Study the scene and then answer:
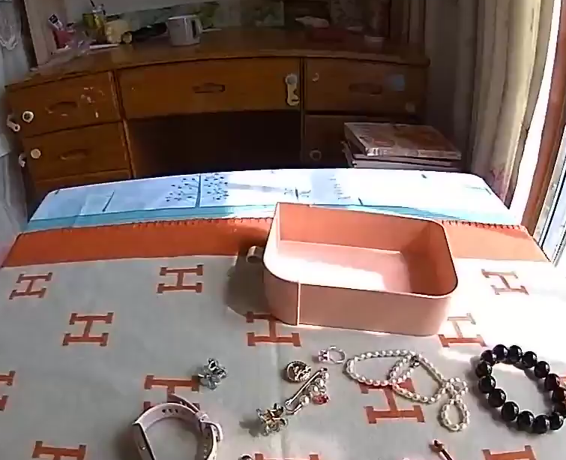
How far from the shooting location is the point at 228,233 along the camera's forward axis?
1.727ft

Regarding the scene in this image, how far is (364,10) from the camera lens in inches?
51.64

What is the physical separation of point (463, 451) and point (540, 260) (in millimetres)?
303

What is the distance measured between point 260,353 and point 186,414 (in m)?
0.088

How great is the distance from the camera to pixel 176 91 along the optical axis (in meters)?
1.200

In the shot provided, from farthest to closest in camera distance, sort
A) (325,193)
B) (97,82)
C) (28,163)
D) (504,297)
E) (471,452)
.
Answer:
(28,163), (97,82), (325,193), (504,297), (471,452)

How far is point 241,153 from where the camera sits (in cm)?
160.3

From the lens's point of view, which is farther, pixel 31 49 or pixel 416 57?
pixel 31 49

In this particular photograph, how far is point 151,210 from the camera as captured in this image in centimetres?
57.7

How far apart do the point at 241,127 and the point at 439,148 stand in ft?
2.346

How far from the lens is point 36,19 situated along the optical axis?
1282 millimetres

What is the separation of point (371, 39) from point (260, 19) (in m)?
0.466

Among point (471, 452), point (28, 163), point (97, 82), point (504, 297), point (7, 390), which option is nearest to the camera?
point (471, 452)

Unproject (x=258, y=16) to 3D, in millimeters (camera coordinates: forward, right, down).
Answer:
(1581, -66, -797)

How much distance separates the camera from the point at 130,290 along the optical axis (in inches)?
17.41

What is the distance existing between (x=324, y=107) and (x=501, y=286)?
88.0 centimetres

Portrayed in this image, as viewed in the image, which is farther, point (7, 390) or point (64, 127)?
point (64, 127)

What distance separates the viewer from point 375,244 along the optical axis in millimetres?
496

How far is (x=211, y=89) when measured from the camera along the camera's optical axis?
1205mm

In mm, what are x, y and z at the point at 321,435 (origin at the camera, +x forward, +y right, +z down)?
(307, 31, 145)

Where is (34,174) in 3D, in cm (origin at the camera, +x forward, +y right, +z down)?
(129.2, -75.8, -21.0)

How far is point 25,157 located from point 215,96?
61.1 cm

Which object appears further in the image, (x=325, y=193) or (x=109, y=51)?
(x=109, y=51)
